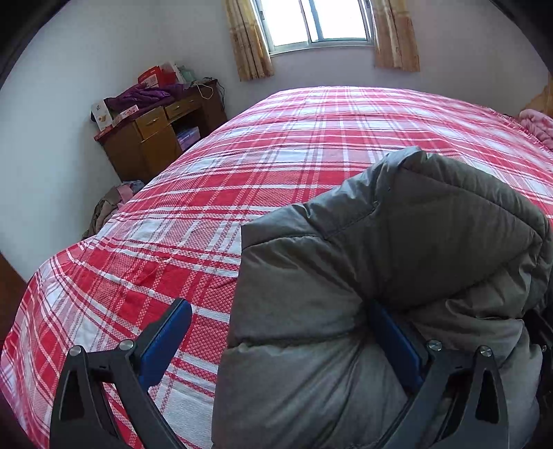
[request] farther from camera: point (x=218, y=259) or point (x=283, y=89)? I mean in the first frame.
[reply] Point (x=283, y=89) is the farther one.
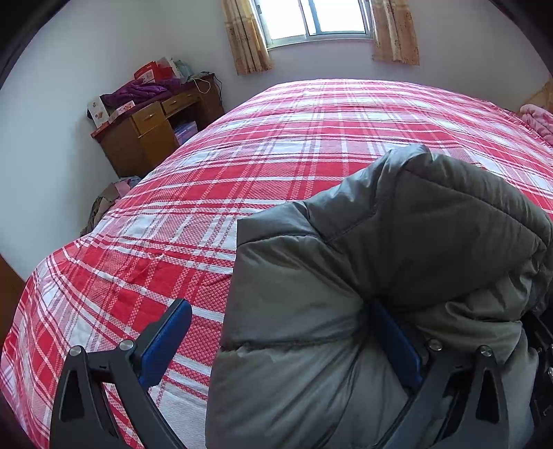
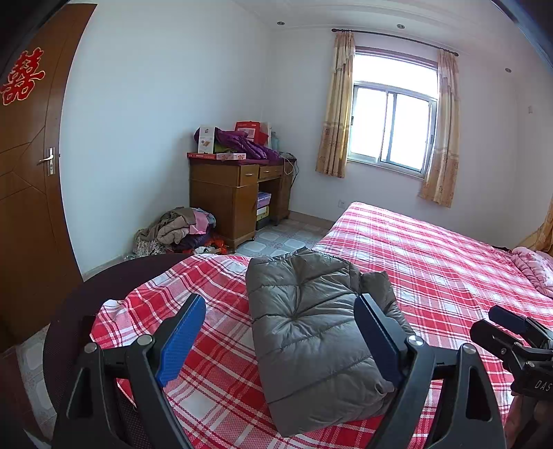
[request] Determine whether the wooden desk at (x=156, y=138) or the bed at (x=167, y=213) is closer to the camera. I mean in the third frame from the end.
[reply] The bed, it seems.
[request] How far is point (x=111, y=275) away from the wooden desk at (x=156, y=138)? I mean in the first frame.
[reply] 1383 millimeters or so.
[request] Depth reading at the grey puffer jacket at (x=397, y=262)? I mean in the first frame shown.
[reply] Somewhere near 95 millimeters.
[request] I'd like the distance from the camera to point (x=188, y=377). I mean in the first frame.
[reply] The depth is 120 millimeters.
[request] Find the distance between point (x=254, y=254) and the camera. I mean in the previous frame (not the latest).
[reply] It's about 95 millimeters away.
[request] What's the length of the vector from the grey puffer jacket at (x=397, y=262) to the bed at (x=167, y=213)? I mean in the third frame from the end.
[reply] About 277 millimeters, straight-line.
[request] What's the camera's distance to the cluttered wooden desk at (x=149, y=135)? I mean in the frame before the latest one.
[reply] That's 1116 millimeters.
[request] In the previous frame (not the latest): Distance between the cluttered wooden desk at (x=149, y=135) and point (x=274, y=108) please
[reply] It comes to 1124 millimeters.
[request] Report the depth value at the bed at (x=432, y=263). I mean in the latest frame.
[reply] 712 millimeters from the camera.
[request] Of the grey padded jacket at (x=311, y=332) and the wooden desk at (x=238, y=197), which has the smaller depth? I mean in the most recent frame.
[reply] The grey padded jacket is closer to the camera.
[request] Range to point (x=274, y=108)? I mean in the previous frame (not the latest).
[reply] Around 486 millimeters.
